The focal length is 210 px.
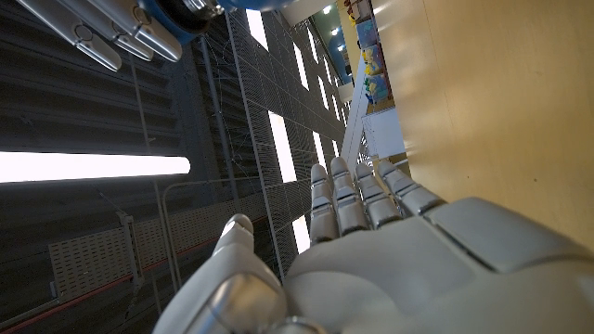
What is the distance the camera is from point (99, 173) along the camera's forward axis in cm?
132.8

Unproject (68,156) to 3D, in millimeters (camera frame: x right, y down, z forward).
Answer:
(-1365, -115, 1222)

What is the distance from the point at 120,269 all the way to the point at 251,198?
1725 mm

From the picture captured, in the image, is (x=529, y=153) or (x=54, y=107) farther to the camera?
(x=54, y=107)

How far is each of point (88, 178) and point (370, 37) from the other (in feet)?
17.348

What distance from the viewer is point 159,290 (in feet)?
5.667

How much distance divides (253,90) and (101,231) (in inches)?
101.76

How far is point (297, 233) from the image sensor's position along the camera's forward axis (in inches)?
146.96

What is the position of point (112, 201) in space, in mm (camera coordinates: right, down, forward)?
(-1515, 184, 1681)

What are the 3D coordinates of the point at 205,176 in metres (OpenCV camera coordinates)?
(-1.183, -0.007, 2.629)

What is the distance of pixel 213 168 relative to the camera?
2.734 metres

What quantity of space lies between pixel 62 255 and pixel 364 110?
17.894ft

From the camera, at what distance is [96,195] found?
1.604 metres

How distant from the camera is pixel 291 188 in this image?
12.788 ft

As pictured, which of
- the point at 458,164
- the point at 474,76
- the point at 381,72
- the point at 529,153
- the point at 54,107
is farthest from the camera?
the point at 381,72

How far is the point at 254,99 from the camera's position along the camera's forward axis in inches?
131.12

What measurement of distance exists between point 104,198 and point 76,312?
716 mm

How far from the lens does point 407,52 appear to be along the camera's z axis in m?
0.634

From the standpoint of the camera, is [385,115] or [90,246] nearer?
[90,246]

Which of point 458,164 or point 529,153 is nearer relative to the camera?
point 529,153

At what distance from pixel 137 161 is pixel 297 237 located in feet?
8.844

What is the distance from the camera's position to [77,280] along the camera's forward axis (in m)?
1.292

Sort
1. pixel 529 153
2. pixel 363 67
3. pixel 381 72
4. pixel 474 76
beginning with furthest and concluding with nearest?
pixel 363 67
pixel 381 72
pixel 474 76
pixel 529 153
